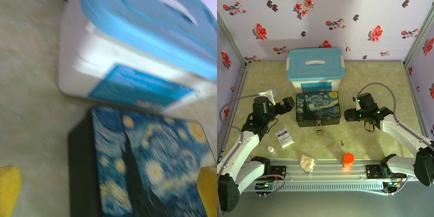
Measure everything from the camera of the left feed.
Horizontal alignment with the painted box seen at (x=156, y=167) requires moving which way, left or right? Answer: right
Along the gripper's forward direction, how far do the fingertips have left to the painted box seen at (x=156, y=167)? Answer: 10.0 centimeters
